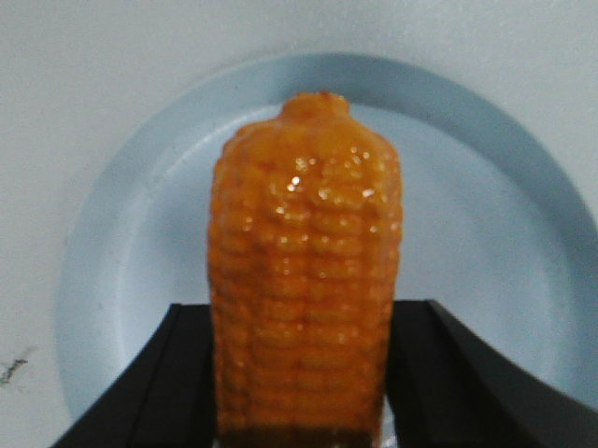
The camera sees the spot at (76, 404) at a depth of 7in.
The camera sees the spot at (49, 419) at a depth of 7in.
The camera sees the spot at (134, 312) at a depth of 7in.
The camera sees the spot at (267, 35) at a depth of 7in.
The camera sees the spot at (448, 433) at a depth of 3in.
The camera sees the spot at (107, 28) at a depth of 7in.
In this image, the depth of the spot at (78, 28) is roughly 7in.
